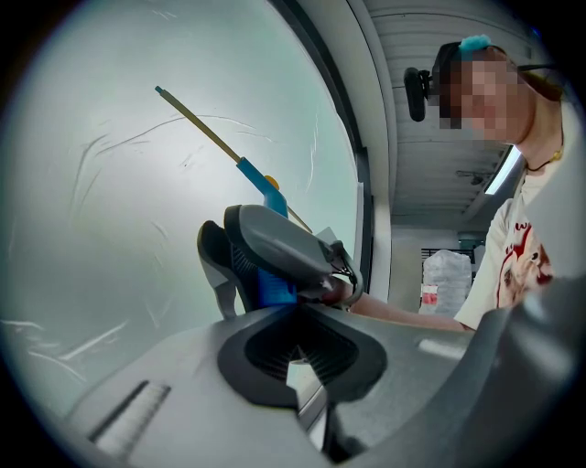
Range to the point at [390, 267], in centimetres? approx. 160 centimetres
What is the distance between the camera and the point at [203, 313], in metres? approx. 0.13 metres
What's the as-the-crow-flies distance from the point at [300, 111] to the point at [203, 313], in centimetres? approx. 50 centimetres
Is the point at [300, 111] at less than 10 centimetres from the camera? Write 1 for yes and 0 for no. 0
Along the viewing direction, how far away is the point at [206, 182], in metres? approx. 0.14 metres
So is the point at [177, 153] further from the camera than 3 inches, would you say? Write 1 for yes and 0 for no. 1
